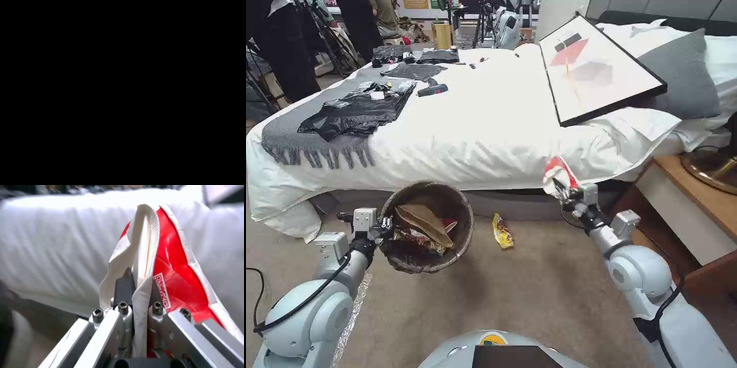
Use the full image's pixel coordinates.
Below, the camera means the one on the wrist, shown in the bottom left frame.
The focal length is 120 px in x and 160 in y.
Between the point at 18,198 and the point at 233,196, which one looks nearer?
the point at 233,196

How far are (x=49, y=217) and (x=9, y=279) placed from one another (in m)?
0.396

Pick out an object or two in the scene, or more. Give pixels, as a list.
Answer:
- red-and-white crumpled carton (175, 286)

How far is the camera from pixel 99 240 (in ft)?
1.032

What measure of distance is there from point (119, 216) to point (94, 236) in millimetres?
77

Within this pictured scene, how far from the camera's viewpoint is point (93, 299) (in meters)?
0.370

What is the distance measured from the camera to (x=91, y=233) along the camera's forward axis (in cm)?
32.5

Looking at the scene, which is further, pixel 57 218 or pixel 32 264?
pixel 32 264

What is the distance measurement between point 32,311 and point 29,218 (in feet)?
2.090

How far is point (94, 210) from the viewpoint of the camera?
0.328 meters

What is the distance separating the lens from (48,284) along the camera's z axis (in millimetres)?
450

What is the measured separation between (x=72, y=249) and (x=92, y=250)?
7.5cm

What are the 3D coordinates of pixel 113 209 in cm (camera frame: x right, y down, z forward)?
(-2.1, -12.3, 30.5)

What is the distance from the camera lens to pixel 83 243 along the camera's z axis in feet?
1.108

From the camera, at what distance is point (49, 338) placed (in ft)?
2.372

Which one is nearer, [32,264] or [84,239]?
[84,239]

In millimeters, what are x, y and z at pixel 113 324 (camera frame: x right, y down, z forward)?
(-6, 23, 78)

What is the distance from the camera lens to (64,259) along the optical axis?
1.244 ft
